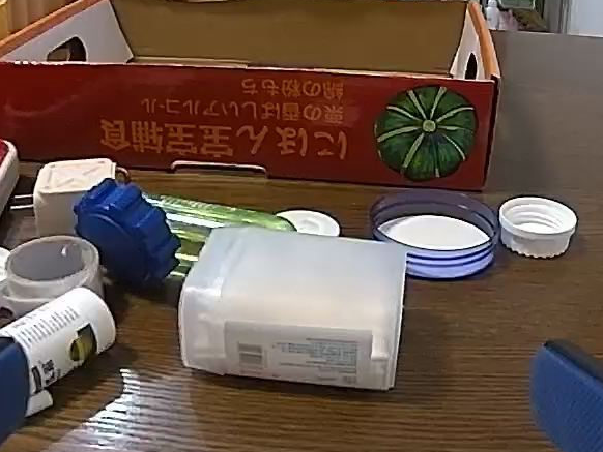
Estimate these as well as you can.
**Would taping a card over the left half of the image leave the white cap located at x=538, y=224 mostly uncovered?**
yes

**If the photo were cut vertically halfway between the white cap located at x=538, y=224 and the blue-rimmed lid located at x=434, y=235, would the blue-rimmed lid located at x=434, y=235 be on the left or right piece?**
left

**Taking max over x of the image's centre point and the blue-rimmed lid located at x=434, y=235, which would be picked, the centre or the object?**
the object

